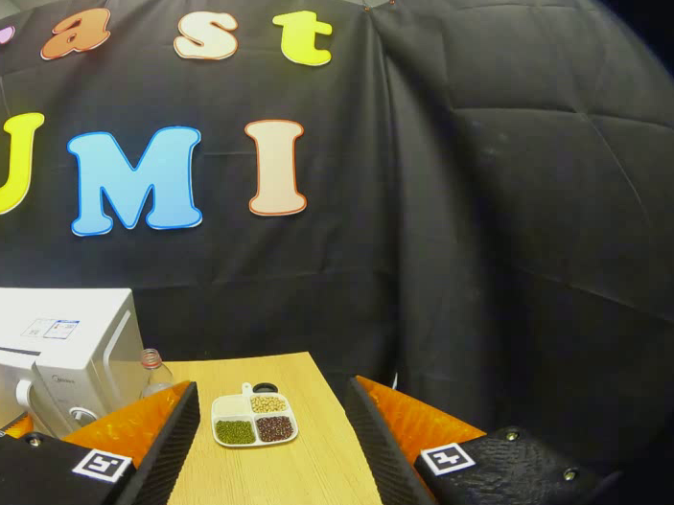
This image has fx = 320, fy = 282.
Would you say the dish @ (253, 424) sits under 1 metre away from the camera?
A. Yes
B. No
A. Yes
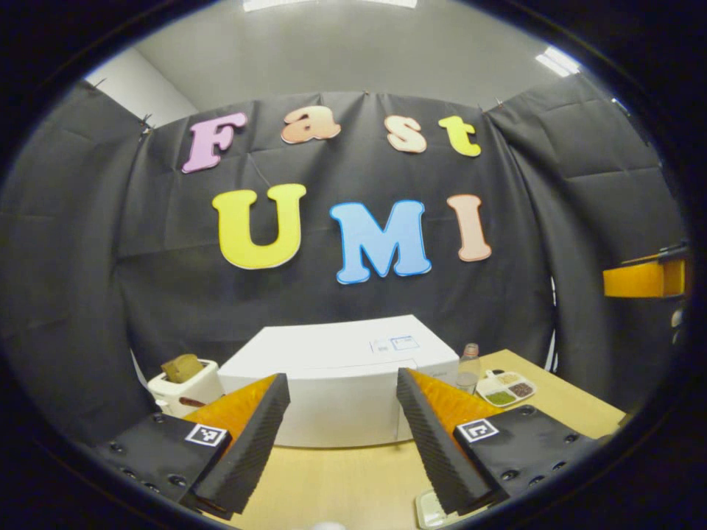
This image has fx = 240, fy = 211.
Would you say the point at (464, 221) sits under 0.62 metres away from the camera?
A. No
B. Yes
A. No
